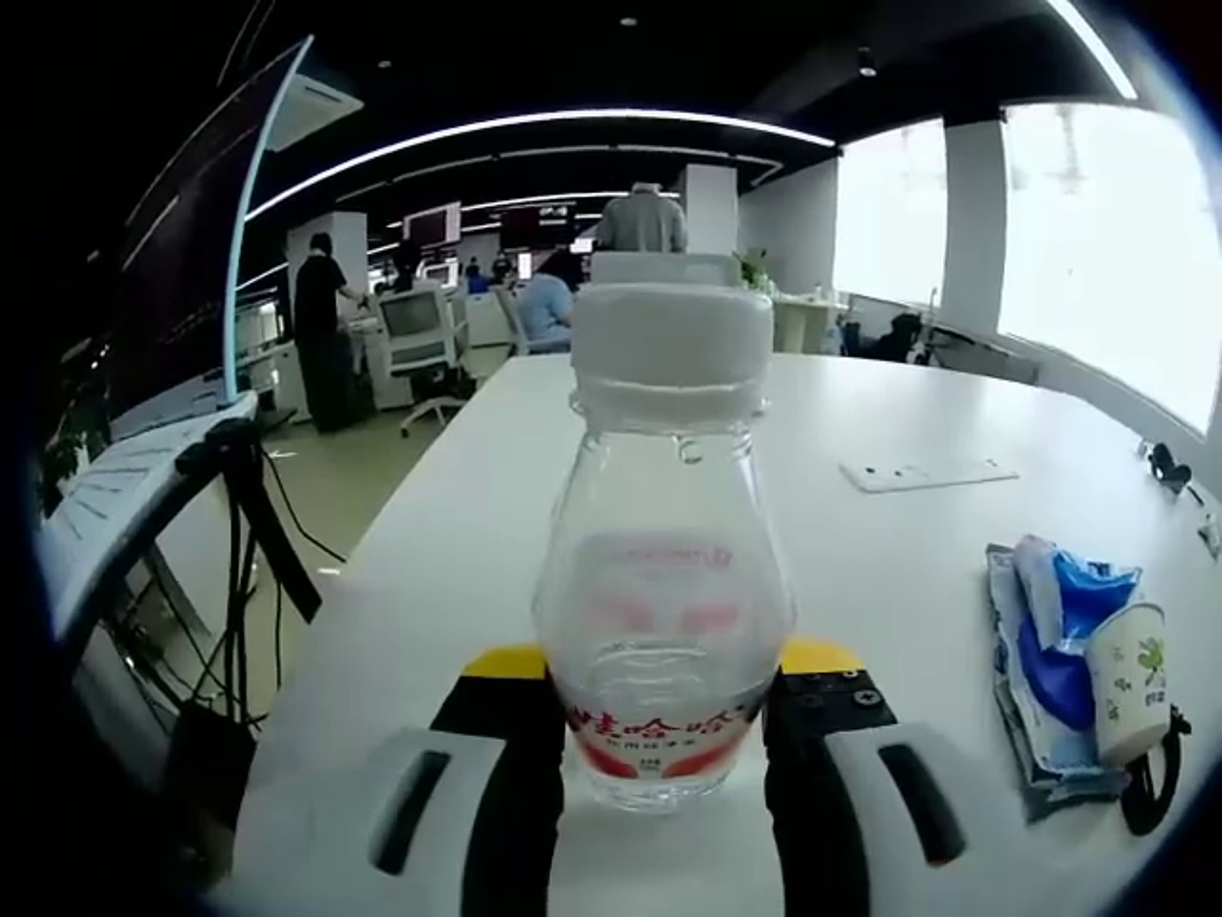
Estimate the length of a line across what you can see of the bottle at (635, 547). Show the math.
True span: about 4.1 cm
Opposite edges: (550, 547), (772, 547)
Span in the image = 772 - 550 = 222 px
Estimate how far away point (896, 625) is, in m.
0.203
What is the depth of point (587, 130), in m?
3.324
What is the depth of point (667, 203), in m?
2.075
